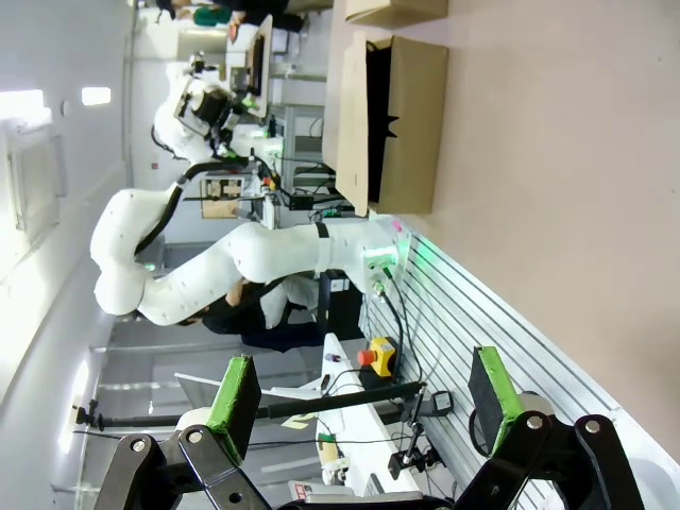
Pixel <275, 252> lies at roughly 32.6 in from the camera.
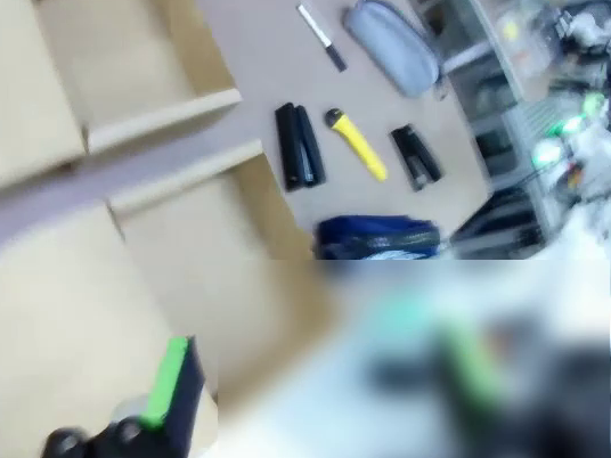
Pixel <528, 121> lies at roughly 74.0 in from the camera.
